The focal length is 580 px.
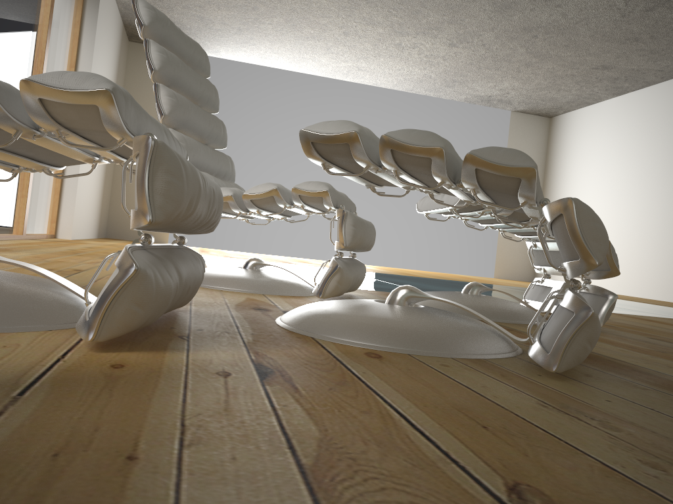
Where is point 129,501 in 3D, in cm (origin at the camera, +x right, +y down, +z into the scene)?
(-13, 17, 37)

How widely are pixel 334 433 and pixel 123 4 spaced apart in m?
6.44

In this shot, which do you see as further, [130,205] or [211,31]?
[130,205]

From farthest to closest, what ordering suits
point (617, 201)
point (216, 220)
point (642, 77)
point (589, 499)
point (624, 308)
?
point (617, 201) → point (642, 77) → point (624, 308) → point (216, 220) → point (589, 499)

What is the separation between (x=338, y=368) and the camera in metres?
0.85

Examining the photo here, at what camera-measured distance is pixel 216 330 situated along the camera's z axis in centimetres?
108

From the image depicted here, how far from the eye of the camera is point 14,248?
2.94 meters

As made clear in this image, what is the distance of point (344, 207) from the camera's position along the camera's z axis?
1.97 meters

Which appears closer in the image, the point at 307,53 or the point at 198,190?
the point at 198,190

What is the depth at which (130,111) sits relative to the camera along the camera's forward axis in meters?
0.87

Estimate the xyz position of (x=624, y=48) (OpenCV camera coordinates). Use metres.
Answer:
(2.84, -1.84, 5.73)

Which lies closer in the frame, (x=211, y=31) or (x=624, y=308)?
(x=624, y=308)

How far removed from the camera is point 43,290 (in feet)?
3.28

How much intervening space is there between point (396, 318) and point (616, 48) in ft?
18.7

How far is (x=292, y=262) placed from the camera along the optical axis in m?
5.43

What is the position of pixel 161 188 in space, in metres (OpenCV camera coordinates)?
(-0.24, -0.06, 0.80)

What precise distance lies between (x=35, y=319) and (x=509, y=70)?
667 centimetres

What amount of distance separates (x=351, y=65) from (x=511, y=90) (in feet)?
6.86

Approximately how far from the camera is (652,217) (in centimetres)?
650

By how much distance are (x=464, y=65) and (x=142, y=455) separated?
684 centimetres

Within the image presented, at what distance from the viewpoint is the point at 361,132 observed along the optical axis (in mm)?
1103

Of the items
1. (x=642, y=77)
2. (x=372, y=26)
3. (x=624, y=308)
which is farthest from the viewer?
(x=642, y=77)

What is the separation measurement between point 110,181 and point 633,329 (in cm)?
630
